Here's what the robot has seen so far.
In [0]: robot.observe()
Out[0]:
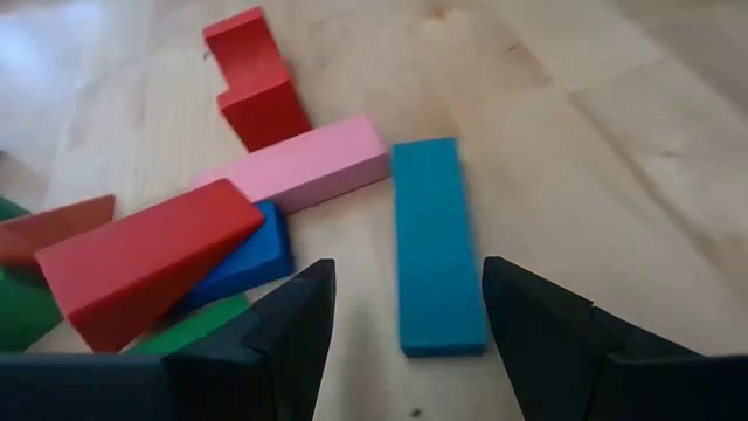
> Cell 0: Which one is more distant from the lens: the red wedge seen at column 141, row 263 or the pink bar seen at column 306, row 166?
the pink bar
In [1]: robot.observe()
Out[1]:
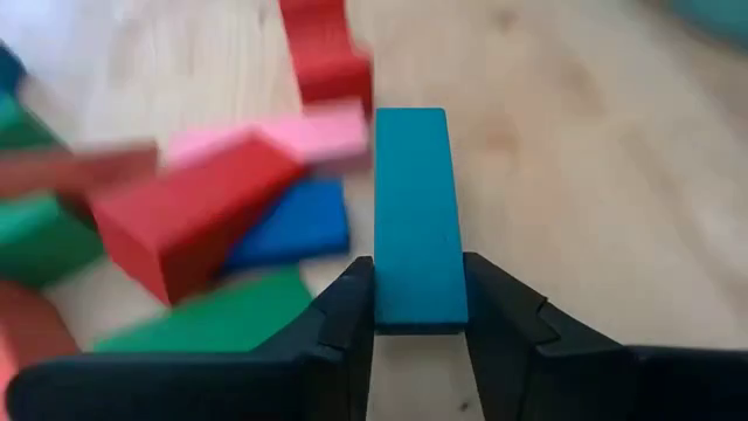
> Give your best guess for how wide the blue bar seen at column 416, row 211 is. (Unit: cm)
2 centimetres
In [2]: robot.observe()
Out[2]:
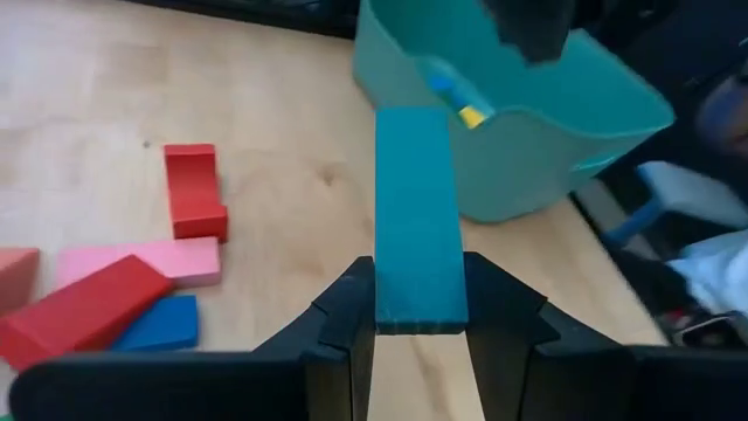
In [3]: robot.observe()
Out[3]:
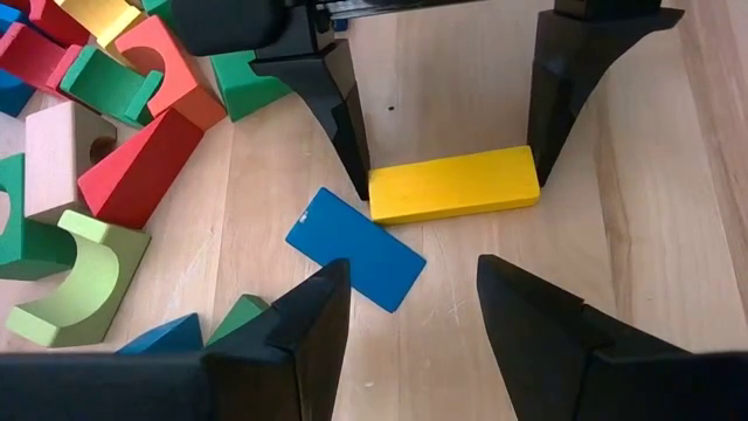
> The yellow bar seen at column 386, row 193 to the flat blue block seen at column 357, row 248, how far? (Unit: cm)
3 centimetres
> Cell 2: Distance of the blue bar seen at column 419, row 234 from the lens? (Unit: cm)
11 centimetres
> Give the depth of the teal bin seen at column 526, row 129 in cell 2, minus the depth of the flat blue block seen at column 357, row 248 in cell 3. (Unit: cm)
6 centimetres
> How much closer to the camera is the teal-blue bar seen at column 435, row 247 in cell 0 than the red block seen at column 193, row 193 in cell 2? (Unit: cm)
12 centimetres
